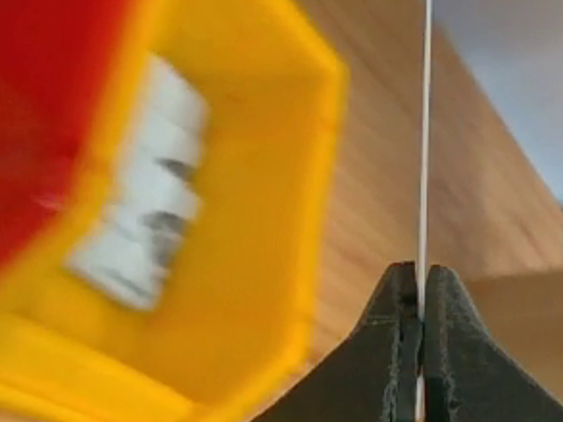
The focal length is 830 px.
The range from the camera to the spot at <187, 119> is 14.8 inches.
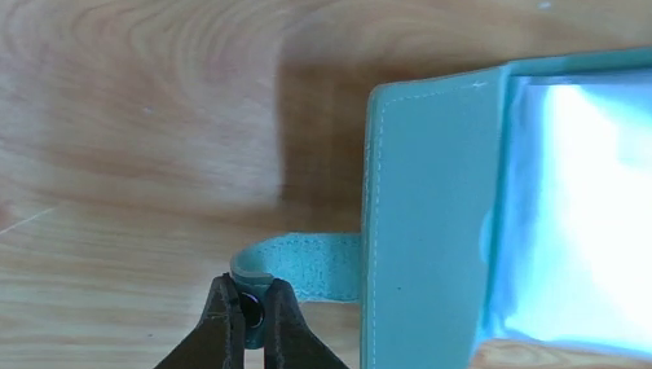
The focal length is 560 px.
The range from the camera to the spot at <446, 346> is 7.1 inches.
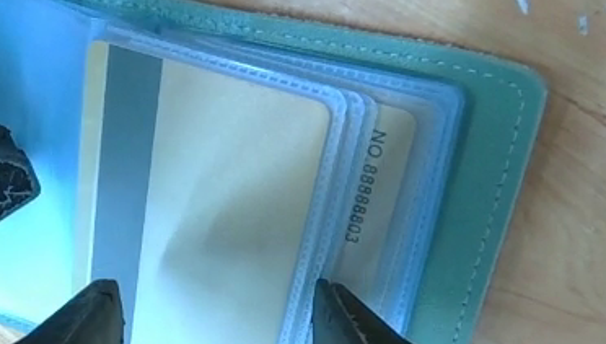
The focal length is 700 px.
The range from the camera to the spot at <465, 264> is 5.9 inches.
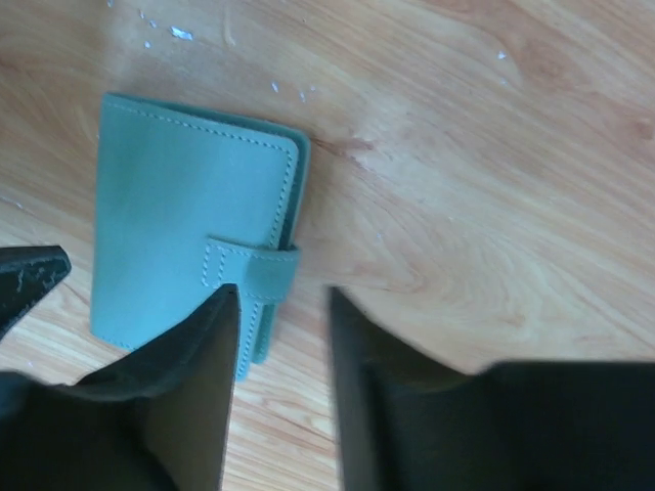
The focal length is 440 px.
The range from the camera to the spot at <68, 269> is 5.6 inches.
